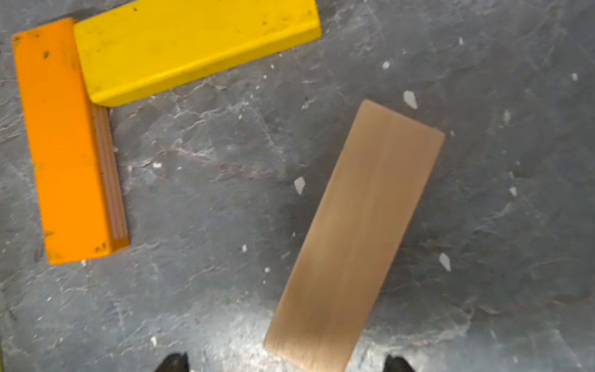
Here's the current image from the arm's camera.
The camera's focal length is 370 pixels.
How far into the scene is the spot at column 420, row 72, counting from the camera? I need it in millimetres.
130 millimetres, roughly.
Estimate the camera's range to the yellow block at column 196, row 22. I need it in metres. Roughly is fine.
Approximately 0.13 metres.
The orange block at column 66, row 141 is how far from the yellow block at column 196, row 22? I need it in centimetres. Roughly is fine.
Close to 7 centimetres.
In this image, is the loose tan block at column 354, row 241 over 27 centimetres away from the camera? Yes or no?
No
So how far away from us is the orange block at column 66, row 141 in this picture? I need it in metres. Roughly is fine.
Roughly 0.14 metres from the viewpoint.
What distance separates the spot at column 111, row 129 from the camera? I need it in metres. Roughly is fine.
0.15 metres, roughly.
